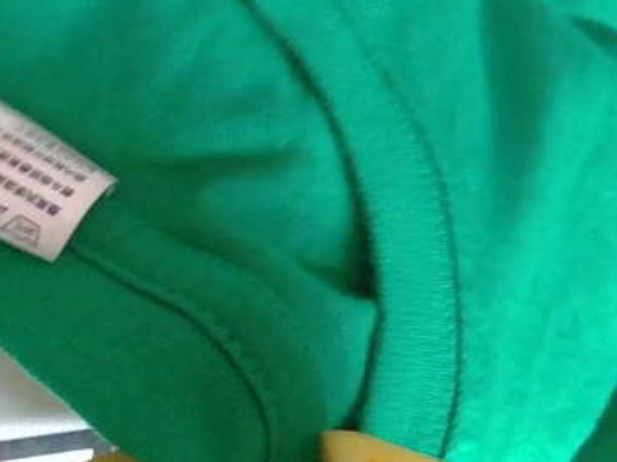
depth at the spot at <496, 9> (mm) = 187
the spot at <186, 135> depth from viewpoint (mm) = 122
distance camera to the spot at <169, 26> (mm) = 124
